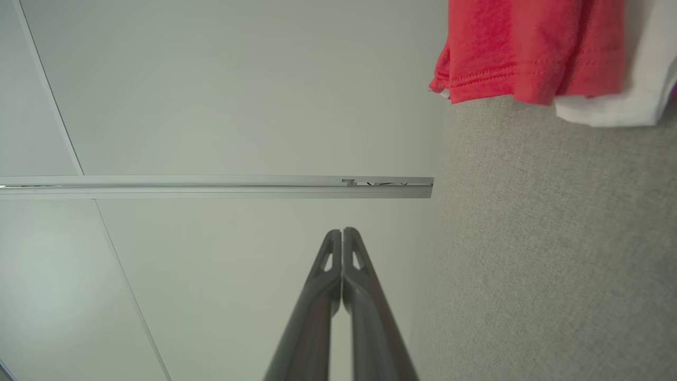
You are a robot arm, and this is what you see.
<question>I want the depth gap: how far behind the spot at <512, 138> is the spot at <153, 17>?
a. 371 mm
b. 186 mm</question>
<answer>a.</answer>
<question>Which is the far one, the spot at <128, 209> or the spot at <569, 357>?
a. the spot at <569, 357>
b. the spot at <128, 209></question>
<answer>b.</answer>
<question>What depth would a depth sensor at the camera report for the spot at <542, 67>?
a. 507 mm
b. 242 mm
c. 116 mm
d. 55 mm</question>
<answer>c.</answer>
